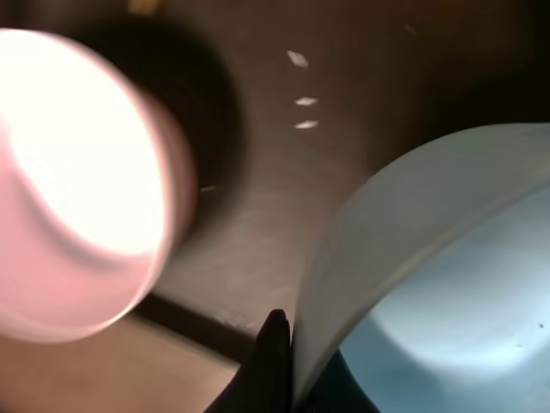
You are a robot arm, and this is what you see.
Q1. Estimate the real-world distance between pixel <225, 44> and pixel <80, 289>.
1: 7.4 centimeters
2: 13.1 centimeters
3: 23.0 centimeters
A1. 2

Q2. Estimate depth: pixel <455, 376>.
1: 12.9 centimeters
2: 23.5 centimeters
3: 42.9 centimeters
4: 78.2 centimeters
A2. 1

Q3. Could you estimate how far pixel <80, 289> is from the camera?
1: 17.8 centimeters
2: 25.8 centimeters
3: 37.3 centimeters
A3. 1

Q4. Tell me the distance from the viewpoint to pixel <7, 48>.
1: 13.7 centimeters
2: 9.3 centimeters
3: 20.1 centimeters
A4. 1

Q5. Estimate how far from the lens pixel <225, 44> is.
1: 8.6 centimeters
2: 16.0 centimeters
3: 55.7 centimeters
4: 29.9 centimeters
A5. 2

